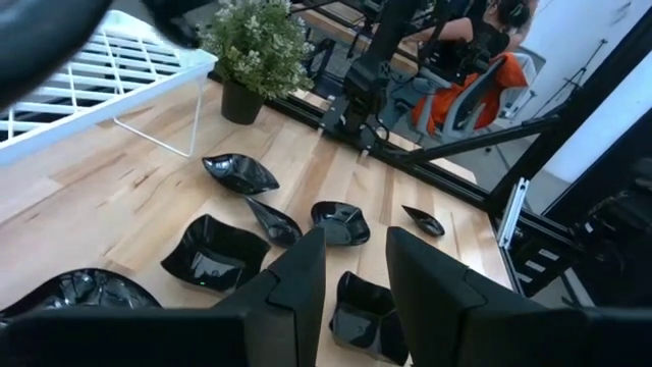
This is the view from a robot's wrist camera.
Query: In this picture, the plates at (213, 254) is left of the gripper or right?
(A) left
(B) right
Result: (A)
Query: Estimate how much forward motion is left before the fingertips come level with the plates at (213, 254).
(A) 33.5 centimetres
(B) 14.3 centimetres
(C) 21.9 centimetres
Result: (C)
